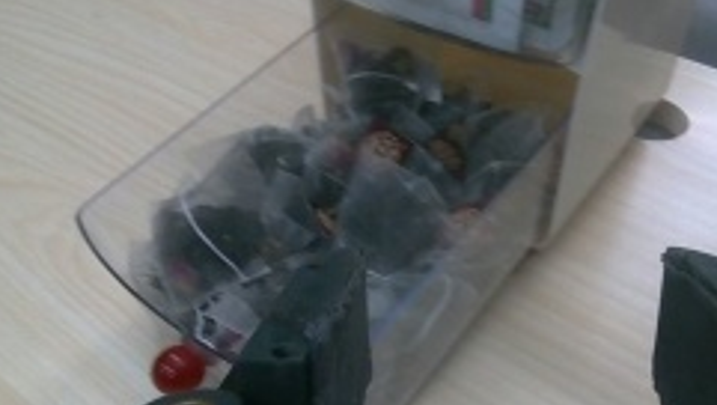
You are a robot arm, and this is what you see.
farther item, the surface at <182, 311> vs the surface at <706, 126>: the surface at <706, 126>
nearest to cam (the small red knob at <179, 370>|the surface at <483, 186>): the small red knob at <179, 370>
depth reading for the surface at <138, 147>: 37.2 centimeters
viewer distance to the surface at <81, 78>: 42.6 centimeters
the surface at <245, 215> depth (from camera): 23.8 centimeters
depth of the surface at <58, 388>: 26.0 centimeters
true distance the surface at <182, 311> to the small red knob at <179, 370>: 1.9 centimeters
